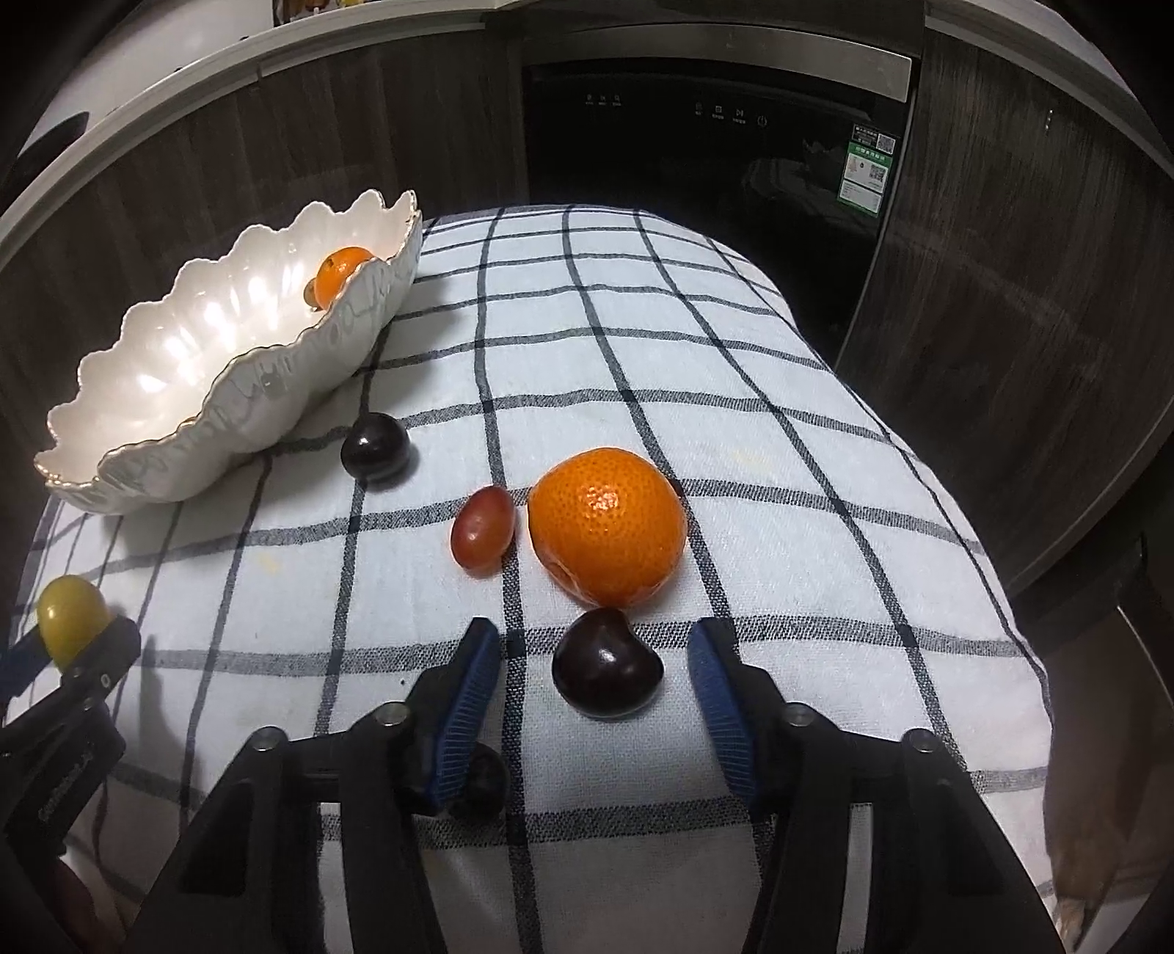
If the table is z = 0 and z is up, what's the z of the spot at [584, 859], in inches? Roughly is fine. 0
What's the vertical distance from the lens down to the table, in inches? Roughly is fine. 5
